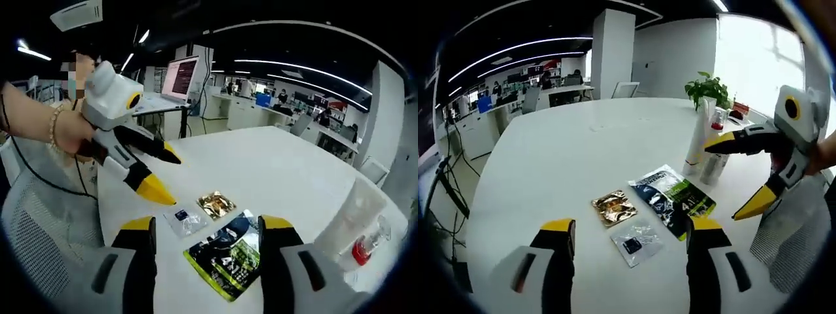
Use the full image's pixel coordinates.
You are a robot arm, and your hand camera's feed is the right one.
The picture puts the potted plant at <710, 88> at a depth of 782 millimeters.
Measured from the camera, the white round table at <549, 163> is 322 millimeters away.
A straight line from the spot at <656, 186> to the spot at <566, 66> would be 6679 millimeters long.
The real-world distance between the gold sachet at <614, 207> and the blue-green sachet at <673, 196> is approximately 116 millimeters.
